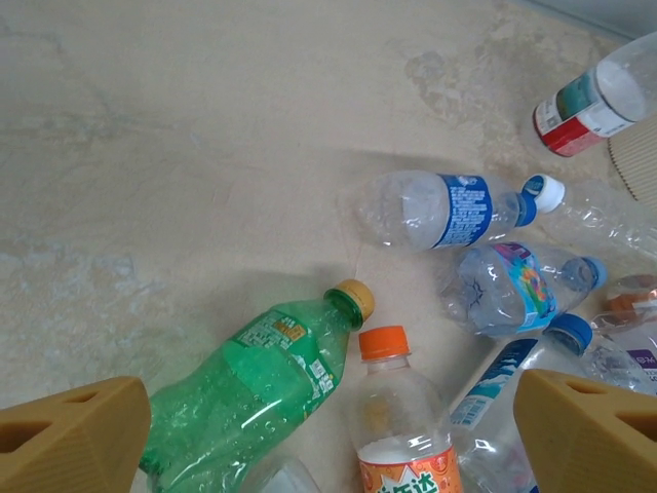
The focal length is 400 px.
If every pixel's y is replaced by the image height minus y, which side of the green bottle at (220, 418) does the orange-capped bottle at (400, 425) land on, right or left?
right
Measuring each object's horizontal distance from the right edge of the image, which is closer, the orange-capped bottle at (400, 425) or the green bottle at (220, 418)?
the orange-capped bottle
